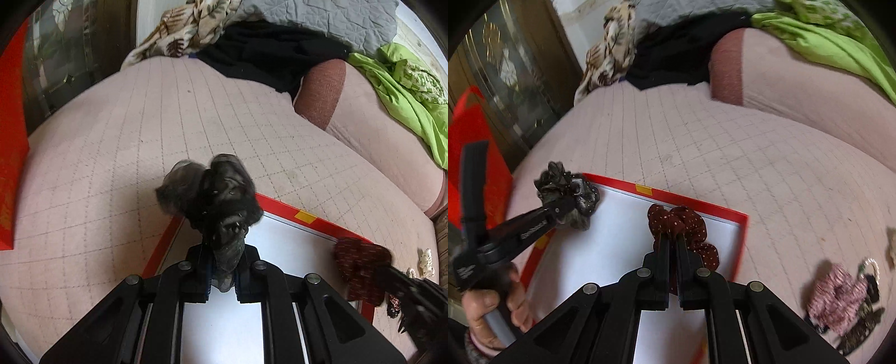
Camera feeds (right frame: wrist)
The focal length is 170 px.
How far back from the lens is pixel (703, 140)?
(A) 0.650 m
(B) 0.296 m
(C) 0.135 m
B
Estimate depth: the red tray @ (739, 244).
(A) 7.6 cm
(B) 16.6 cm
B
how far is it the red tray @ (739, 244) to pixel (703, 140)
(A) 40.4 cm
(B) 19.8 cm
B
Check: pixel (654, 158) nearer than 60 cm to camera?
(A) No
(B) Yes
B
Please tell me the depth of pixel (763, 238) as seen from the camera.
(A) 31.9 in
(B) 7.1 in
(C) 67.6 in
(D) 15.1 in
B
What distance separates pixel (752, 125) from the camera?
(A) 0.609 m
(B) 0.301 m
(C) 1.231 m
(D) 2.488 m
B
